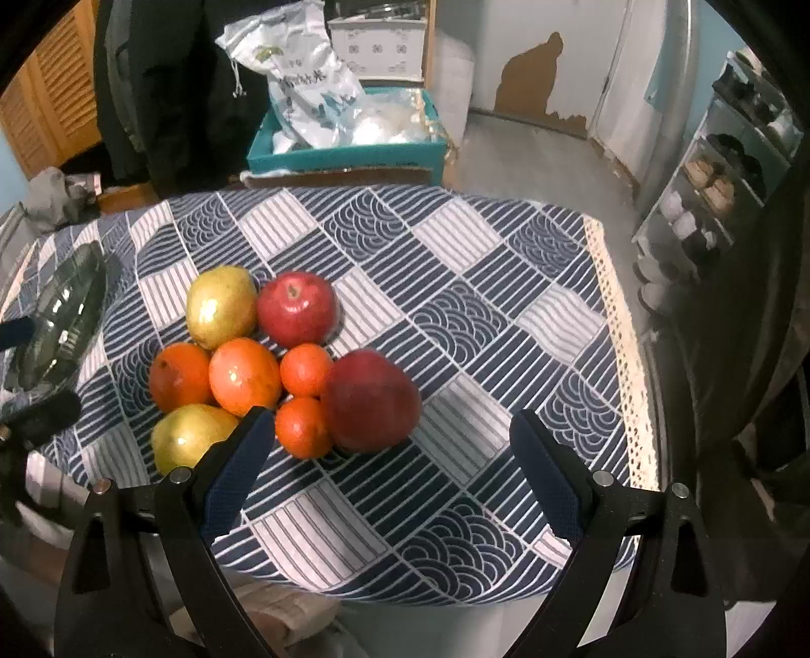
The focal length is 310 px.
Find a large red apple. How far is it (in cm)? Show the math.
Position in the image: (296, 307)
Edge pixels: (291, 271), (302, 343)
Size in the image = √((302 - 291)² + (343 - 271)²) = 73 px
Physical size ≈ 6.0 cm
Depth = focal length · physical size / size in the image = 310 · 6.0 / 73 = 25.5 cm
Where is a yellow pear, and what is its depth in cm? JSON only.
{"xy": [220, 302], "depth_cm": 23.1}
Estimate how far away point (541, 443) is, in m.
0.086
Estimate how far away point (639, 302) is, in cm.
75.8
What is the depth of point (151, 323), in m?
0.270
